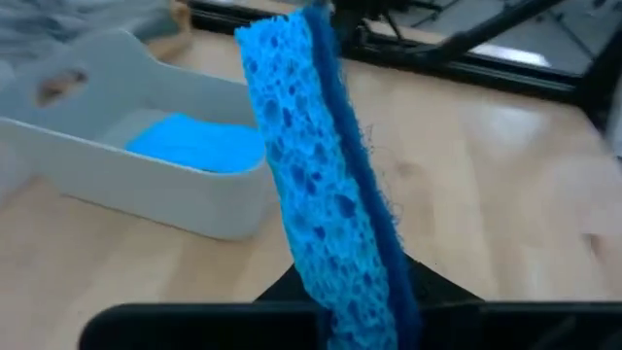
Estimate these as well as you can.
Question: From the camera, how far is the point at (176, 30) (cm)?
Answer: 44.2 centimetres

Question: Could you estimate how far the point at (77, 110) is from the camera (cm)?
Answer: 27.9 centimetres

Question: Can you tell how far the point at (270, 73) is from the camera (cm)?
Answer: 6.6 centimetres

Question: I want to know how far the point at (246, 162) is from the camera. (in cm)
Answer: 29.4 centimetres

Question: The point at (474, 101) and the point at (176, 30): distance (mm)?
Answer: 438 millimetres

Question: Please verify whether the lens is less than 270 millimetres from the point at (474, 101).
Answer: No

